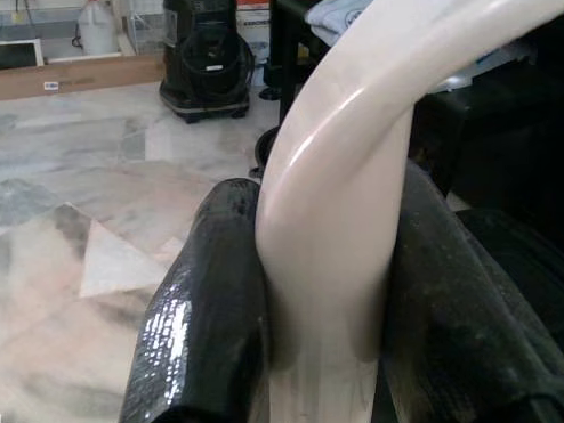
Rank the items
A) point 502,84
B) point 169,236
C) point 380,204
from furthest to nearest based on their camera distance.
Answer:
point 169,236, point 502,84, point 380,204

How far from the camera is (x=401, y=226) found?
6.8 centimetres

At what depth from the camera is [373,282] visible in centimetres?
6.7

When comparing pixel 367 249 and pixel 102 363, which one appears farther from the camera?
pixel 102 363

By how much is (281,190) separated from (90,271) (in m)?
1.041

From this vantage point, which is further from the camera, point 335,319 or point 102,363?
point 102,363

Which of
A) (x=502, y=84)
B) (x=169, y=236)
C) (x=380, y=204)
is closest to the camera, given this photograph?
(x=380, y=204)

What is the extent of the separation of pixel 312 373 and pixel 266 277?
0.071 feet

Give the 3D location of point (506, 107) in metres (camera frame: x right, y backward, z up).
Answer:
(0.379, -0.792, 0.176)

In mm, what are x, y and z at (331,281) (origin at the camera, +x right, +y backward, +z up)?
(7, -65, -10)

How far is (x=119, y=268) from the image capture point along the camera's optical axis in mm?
1016

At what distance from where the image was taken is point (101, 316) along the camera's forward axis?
0.915 metres

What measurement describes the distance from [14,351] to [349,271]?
0.964 metres

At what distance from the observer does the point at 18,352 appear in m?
0.842

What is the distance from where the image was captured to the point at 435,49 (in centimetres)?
7.5

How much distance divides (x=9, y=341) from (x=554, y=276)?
39.63 inches

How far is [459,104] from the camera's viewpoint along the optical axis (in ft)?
2.570

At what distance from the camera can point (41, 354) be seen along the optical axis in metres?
0.844

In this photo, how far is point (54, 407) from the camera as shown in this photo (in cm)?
77.4

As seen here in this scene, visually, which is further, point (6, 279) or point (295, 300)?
point (6, 279)

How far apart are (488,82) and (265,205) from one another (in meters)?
0.847

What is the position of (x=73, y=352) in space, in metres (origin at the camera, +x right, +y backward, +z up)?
(-0.389, -0.850, -0.264)

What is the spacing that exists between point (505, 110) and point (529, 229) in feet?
0.823
